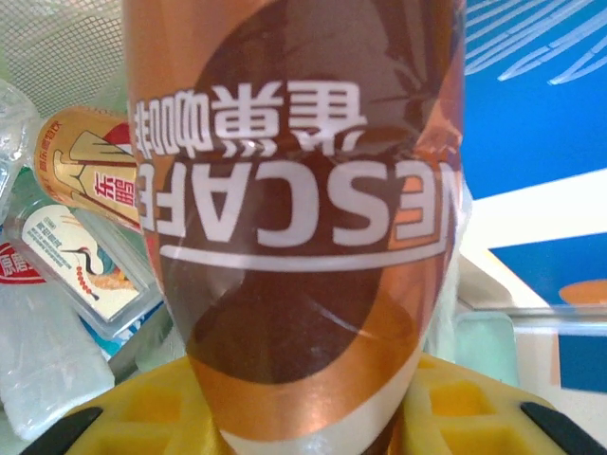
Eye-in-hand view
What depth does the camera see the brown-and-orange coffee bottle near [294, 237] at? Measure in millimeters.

Around 54 mm

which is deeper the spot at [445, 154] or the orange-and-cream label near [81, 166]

The orange-and-cream label near [81, 166]

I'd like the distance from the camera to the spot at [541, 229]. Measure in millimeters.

Around 491 mm

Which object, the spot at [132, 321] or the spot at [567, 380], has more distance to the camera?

The spot at [567, 380]

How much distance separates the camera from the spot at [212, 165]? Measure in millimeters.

Around 56 mm

